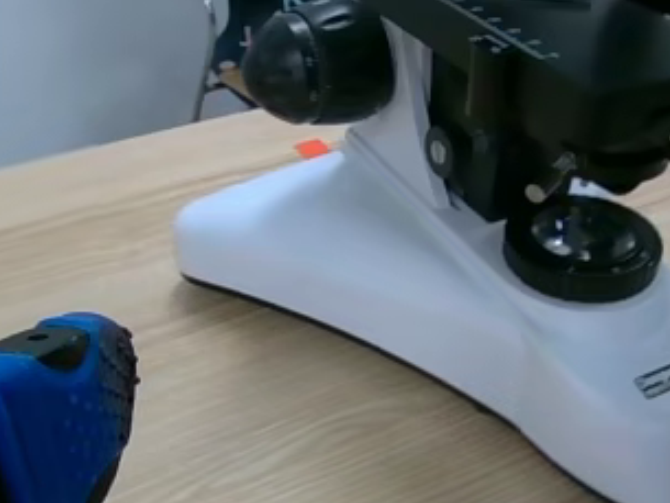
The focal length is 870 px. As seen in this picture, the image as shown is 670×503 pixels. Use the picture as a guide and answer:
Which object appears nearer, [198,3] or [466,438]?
[466,438]

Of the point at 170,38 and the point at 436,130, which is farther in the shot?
the point at 170,38

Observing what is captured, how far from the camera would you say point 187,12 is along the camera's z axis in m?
1.565

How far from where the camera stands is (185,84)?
1.615m

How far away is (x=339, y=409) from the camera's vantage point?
0.388 m

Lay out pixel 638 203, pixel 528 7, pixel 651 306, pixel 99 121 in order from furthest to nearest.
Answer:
pixel 99 121 → pixel 638 203 → pixel 651 306 → pixel 528 7

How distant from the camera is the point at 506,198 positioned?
1.202ft

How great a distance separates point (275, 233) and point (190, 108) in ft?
4.139

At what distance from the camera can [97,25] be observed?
148.2 cm

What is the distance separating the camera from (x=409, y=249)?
385 mm

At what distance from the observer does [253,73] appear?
0.381 m

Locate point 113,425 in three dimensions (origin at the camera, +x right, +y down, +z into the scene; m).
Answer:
(-0.029, 0.023, 0.112)

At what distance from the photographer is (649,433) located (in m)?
0.309

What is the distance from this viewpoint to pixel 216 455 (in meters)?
0.368

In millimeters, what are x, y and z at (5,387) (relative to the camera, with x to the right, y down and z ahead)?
(-35, 14, 92)

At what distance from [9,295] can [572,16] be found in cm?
32.8

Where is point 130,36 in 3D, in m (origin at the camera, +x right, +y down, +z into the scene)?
(-0.339, -0.355, 1.521)

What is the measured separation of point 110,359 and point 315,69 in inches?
10.84

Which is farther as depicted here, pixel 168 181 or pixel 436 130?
pixel 168 181

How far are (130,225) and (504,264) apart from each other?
0.251 meters

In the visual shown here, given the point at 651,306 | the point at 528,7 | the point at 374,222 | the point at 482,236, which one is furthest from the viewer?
the point at 374,222

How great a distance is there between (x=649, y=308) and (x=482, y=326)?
2.61 inches

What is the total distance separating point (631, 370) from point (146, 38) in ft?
4.440
